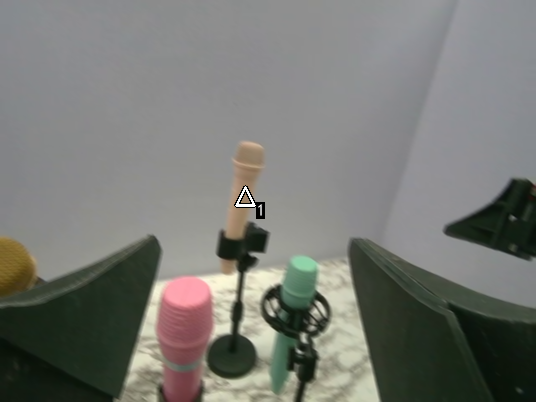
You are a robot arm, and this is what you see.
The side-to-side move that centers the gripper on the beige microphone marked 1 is thirty-three millimetres to the left.
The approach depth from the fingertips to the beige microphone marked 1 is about two hundred seventy-two millimetres.
